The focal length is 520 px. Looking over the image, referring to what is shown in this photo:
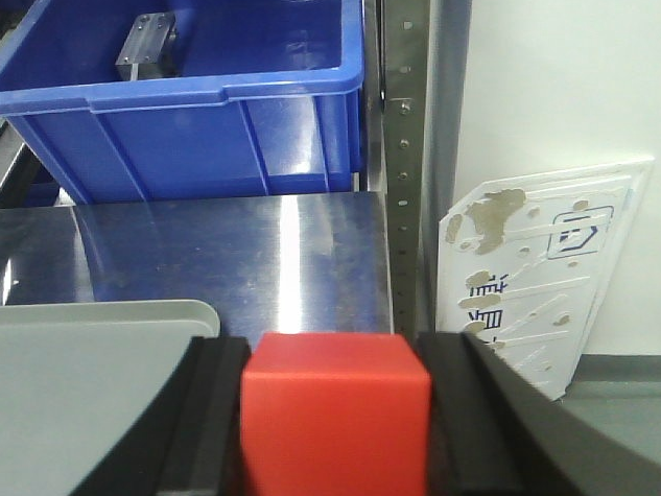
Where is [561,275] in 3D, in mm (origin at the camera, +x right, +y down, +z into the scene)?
(405, 47, 922)

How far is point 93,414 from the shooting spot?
0.391 metres

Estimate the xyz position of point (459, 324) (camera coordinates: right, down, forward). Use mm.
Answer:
(243, 143, 983)

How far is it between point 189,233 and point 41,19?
0.273 meters

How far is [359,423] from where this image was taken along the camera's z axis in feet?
0.307

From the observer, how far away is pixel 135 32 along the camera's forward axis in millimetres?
720

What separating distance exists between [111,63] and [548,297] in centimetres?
81.1

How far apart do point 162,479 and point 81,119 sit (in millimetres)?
481

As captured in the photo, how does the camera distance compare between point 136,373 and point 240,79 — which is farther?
point 240,79

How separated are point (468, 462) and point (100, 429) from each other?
368mm

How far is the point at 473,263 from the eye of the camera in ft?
2.871

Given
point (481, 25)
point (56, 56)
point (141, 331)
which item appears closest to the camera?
point (141, 331)

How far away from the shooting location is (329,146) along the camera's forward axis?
1.682 feet

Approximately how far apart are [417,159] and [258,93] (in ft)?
0.972

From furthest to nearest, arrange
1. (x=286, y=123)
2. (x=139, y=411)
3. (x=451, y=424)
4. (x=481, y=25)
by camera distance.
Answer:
(x=481, y=25) → (x=286, y=123) → (x=139, y=411) → (x=451, y=424)

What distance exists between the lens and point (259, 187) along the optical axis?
55.7 cm

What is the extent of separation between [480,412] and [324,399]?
0.027 meters

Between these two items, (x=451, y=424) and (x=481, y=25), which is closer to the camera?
(x=451, y=424)

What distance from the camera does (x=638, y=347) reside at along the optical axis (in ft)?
3.632

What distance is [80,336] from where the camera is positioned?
17.31 inches

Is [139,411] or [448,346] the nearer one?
[448,346]

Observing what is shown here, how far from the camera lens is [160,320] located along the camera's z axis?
1.443 ft

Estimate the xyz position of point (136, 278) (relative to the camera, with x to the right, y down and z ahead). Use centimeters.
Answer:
(-18.2, 2.8, 49.0)
